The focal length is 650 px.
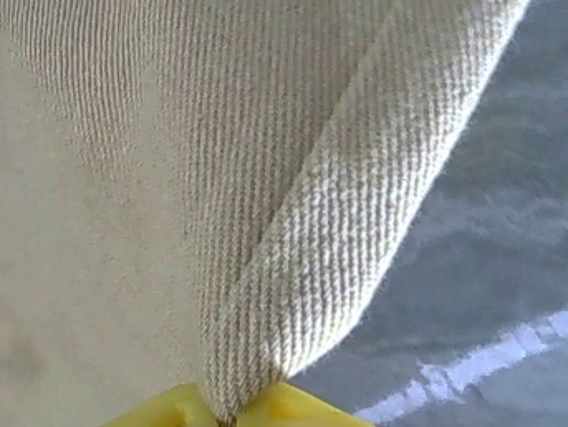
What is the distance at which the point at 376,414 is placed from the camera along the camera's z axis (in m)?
0.201

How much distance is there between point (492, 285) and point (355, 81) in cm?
9.2

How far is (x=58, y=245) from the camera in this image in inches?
8.30

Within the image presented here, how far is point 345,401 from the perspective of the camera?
0.203 meters

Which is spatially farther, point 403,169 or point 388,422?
point 388,422

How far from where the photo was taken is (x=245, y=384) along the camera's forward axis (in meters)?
0.088

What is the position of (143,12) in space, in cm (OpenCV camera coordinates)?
(-2.9, -4.2, 13.0)

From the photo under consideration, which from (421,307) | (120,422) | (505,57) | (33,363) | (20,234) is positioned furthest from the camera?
(33,363)

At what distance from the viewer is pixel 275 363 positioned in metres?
0.089

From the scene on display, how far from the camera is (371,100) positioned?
0.334 feet

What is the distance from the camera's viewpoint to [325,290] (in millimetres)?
93

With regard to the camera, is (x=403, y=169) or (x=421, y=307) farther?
(x=421, y=307)

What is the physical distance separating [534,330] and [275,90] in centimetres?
10.7

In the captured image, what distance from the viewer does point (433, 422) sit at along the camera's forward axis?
0.640ft

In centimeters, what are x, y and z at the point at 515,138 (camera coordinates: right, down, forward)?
(5.6, -1.8, 16.2)

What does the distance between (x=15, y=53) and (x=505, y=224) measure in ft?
0.431

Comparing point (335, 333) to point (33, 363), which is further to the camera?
point (33, 363)

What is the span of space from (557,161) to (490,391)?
0.067m

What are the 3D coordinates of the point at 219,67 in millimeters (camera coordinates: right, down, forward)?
(-12, -26, 114)

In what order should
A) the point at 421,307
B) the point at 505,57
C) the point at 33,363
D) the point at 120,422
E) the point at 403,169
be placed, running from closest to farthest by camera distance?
the point at 120,422 < the point at 403,169 < the point at 505,57 < the point at 421,307 < the point at 33,363

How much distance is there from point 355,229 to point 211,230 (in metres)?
0.022

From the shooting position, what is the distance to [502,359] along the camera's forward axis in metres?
0.182

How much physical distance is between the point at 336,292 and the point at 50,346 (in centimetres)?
17.8
